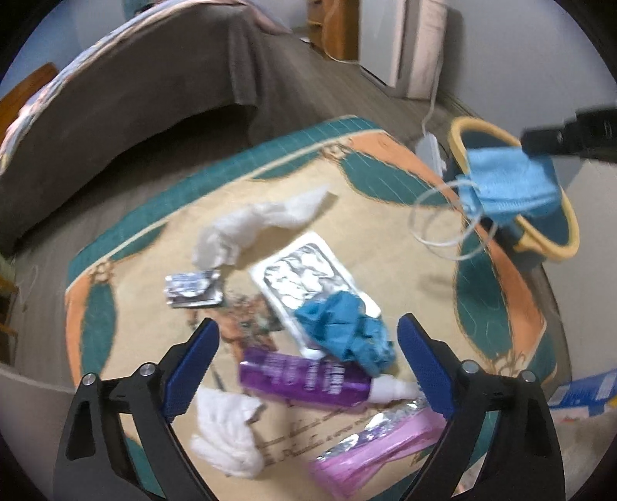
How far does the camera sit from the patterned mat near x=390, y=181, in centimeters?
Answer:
Approx. 24.1 cm
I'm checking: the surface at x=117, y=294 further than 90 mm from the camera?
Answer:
Yes
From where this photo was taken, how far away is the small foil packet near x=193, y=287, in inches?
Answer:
Approx. 7.5 in
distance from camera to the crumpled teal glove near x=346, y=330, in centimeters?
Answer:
Approx. 13.4 cm
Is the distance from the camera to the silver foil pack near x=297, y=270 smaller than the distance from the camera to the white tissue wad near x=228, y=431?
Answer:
No
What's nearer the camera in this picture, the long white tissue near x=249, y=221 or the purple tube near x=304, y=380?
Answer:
The purple tube
